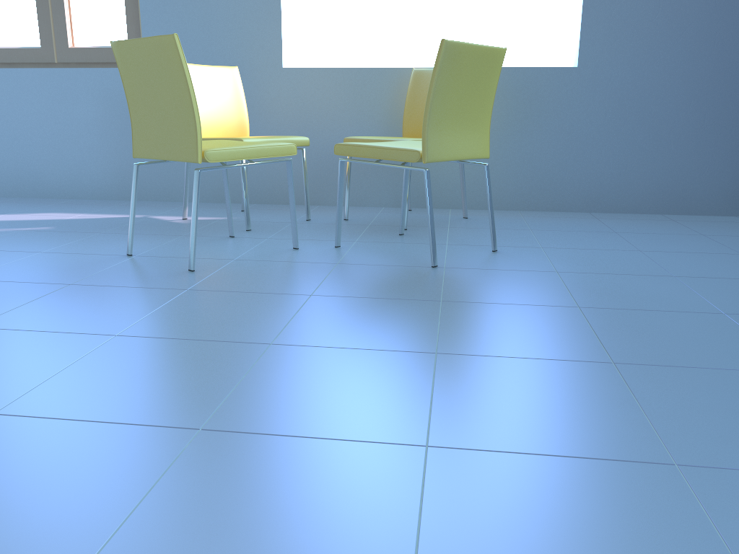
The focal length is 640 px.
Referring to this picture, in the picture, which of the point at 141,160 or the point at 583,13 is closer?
the point at 583,13

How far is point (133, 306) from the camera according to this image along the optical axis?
1.63 meters

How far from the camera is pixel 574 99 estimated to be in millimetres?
3159

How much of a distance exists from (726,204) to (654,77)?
73 cm

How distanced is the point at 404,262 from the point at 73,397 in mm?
1239

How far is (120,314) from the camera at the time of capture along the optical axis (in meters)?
1.56

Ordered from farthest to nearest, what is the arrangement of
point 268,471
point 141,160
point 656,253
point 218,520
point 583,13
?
point 141,160, point 583,13, point 656,253, point 268,471, point 218,520

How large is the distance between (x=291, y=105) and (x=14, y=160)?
165 centimetres

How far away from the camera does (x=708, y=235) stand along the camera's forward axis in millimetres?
2671

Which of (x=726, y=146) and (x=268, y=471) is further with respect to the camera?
(x=726, y=146)

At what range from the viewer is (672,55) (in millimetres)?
3050

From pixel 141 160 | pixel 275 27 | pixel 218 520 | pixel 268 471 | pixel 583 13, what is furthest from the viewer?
pixel 141 160

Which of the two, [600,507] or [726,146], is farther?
[726,146]

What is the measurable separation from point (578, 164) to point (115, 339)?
8.33 feet

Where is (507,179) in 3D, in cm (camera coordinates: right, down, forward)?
(71, -50, 330)

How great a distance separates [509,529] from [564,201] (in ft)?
9.00

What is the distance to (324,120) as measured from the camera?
335cm

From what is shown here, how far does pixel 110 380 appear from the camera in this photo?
118 centimetres

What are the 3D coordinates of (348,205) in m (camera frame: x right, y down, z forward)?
(-0.10, -0.33, 2.96)

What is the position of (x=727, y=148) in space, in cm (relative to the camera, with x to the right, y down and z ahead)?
(175, -62, 312)

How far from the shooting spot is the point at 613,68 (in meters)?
3.10

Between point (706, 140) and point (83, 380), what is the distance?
9.96 feet

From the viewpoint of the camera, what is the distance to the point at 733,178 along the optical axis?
315cm
